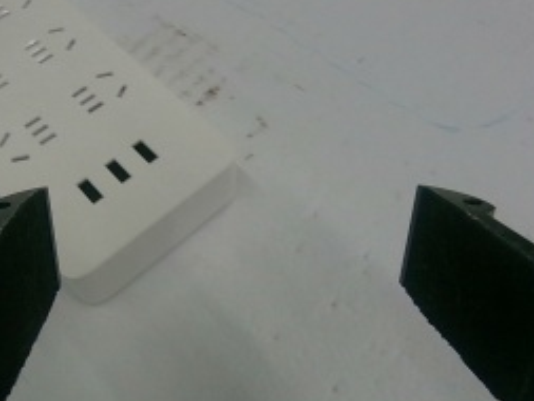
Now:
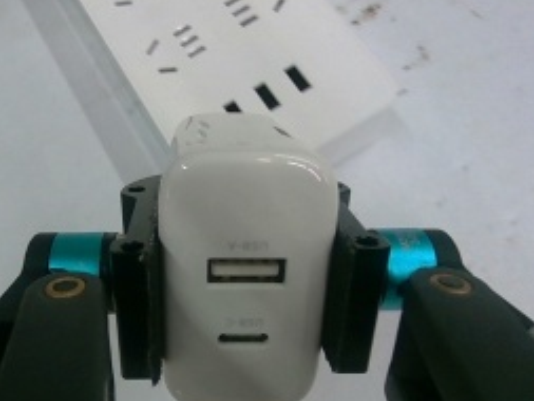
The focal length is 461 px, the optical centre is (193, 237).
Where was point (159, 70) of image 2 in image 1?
[11, 159]
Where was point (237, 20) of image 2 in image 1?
[84, 107]
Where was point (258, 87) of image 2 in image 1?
[109, 163]
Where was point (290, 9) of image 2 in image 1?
[132, 94]
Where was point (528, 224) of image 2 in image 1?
[378, 256]
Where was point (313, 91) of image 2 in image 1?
[160, 161]
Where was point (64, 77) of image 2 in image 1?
out of view
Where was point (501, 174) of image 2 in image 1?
[346, 215]
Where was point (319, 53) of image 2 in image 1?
[162, 128]
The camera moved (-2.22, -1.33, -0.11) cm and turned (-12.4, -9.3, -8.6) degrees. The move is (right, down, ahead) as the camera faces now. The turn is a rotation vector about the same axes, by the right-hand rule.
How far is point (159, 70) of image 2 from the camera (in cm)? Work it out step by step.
Same point in image 1: (11, 159)
Lens distortion: small
With the camera's turn undone = (11, 159) rotated by (12.4, 9.3, 8.6) degrees = (105, 35)
Parallax in x = 105 - 159 = -54 px
Pixels from centre = 105 - 193 = -88 px
Depth = (focal length * move right - pixels from centre * move ahead) / parallax = (461 * (-2.22) - (-88) * (-0.11)) / (-54) = (-1023.42 - 9.68) / (-54) = -1033.1 / (-54) = 19.1 cm
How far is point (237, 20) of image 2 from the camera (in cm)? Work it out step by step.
Same point in image 1: (84, 107)
Lens distortion: small
With the camera's turn undone = (84, 107) rotated by (12.4, 9.3, 8.6) degrees = (184, -16)
Parallax in x = 184 - 237 = -53 px
Pixels from centre = 184 - 193 = -9 px
Depth = (focal length * move right - pixels from centre * move ahead) / parallax = (461 * (-2.22) - (-9) * (-0.11)) / (-53) = (-1023.42 - 0.99) / (-53) = -1024.41 / (-53) = 19.3 cm
